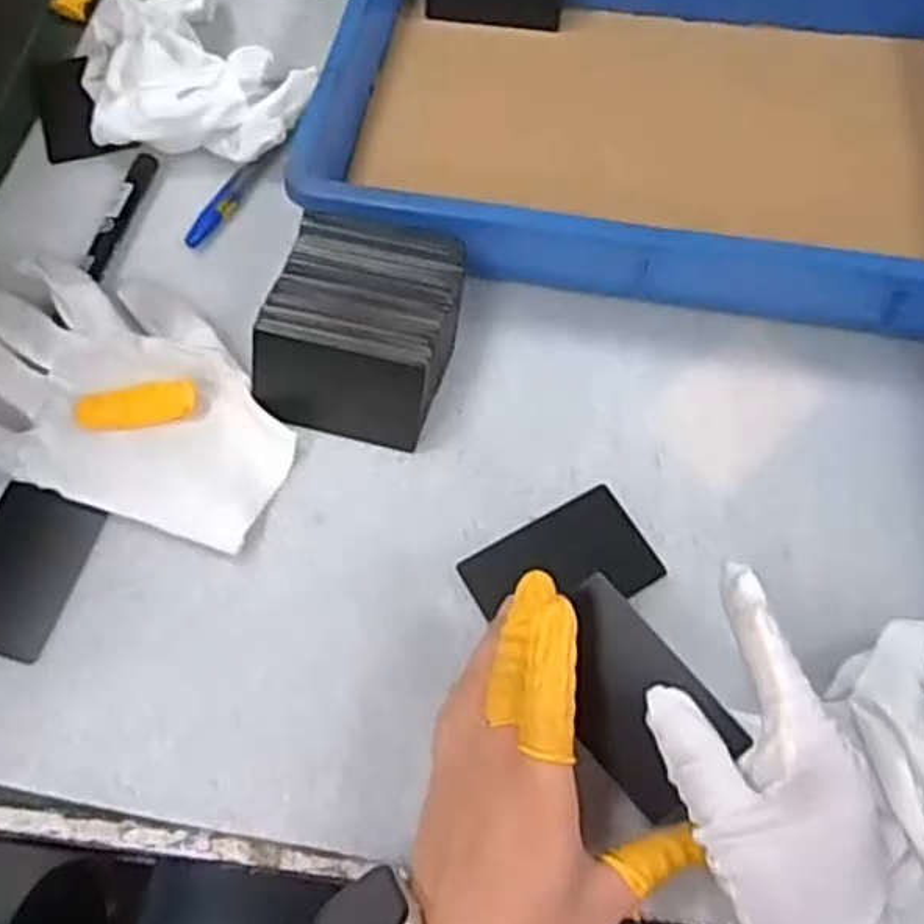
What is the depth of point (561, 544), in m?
0.43
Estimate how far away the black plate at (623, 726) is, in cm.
36.4
